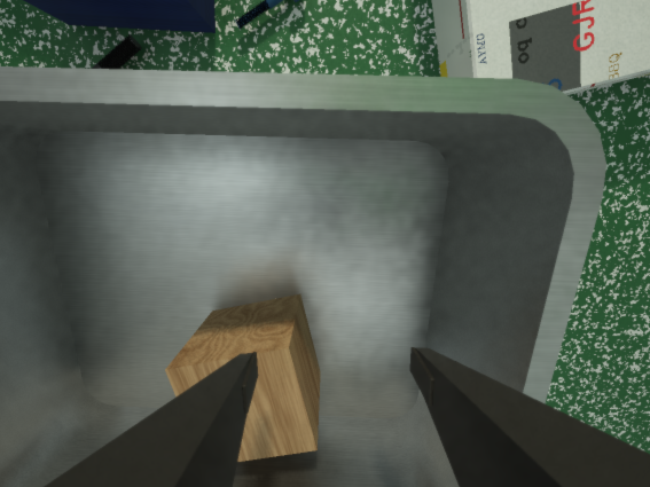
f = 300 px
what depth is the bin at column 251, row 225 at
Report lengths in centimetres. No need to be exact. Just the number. 14
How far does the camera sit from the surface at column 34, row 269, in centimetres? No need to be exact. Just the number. 14
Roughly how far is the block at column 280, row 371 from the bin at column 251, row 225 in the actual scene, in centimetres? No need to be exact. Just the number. 7
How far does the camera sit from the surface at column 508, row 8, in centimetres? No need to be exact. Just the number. 10
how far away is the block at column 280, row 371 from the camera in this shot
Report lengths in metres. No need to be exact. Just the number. 0.11
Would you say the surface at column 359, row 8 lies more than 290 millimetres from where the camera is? No.
